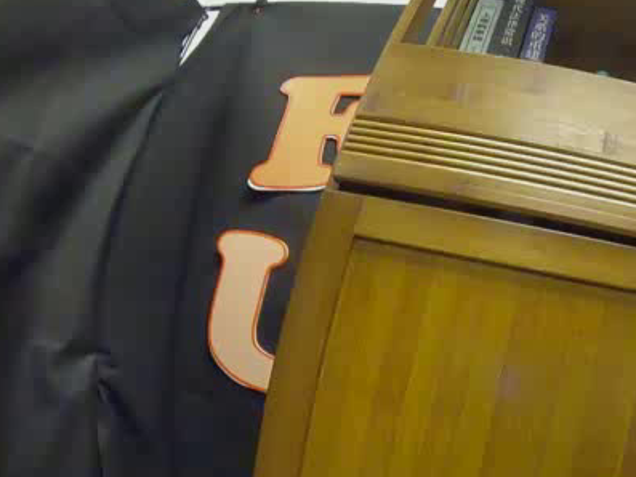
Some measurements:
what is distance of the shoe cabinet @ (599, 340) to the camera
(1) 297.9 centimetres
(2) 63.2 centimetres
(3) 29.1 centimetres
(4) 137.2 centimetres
(3) 29.1 centimetres
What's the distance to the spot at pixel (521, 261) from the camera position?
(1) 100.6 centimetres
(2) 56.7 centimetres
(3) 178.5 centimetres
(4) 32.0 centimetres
(4) 32.0 centimetres
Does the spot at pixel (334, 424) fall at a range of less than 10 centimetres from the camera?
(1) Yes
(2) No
(2) No
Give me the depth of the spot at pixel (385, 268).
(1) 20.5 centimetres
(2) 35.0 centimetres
(2) 35.0 centimetres
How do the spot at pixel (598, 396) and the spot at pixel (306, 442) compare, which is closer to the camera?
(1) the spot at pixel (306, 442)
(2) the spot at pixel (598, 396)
(2) the spot at pixel (598, 396)
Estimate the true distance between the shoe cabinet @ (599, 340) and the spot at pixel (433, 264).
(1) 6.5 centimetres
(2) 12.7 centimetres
(2) 12.7 centimetres
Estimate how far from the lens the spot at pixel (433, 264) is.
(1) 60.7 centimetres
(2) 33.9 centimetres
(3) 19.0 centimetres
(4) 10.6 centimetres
(2) 33.9 centimetres
